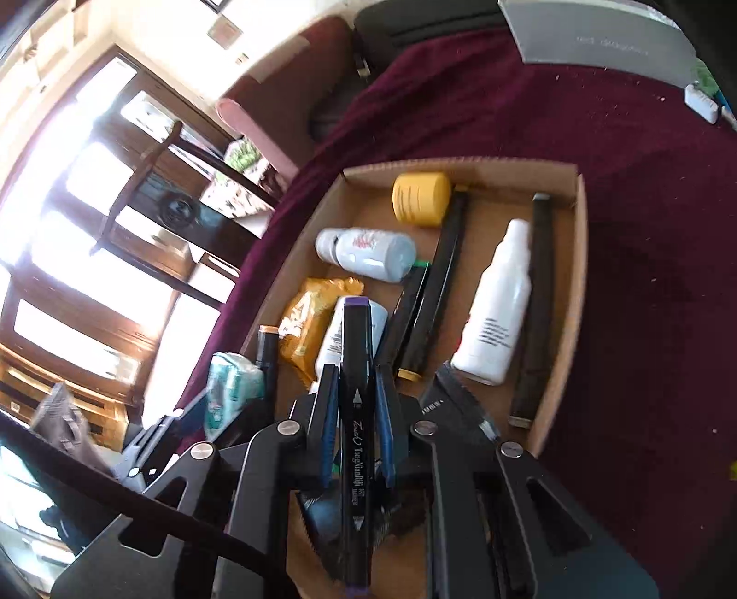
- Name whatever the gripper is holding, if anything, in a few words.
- a black marker with purple ends
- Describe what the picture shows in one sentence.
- A black gripper is holding a dark marker over an open cardboard box containing bottles, pens and wrapped items, on a maroon cloth in a room with bright windows.
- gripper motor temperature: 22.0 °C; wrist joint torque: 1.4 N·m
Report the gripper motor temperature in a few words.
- 22.0 °C
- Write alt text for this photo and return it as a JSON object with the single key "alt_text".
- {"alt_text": "A robot gripper holds a black marker above a cardboard box of bottles, markers and small packets on a dark maroon cloth."}
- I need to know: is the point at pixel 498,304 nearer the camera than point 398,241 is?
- Yes
